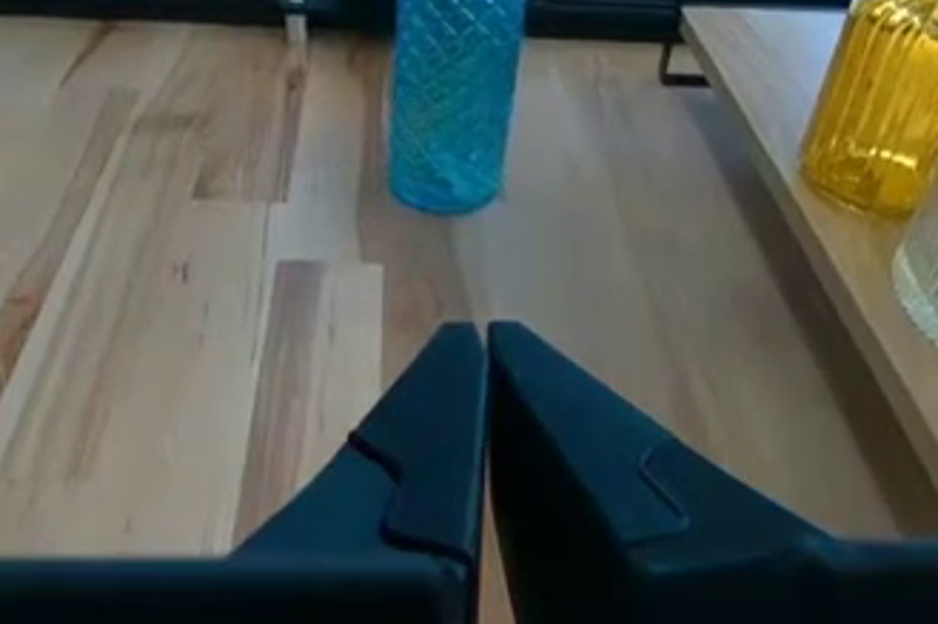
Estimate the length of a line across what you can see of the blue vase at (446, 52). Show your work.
Actual span ~ 5.1 cm
Edges: (396, 45), (517, 62)
Apparent span = sqrt((517 - 396)**2 + (62 - 45)**2) = 122 px
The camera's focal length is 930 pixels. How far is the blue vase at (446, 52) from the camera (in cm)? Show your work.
Depth = focal length * actual span / apparent span = 930 * 5.1 / 122 = 38.9 cm
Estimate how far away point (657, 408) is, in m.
0.331
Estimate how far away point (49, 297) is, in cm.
36.2
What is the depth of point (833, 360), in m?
0.356
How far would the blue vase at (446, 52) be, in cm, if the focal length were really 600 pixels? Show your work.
Depth = focal length * actual span / apparent span = 600 * 5.1 / 122 = 25.1 cm
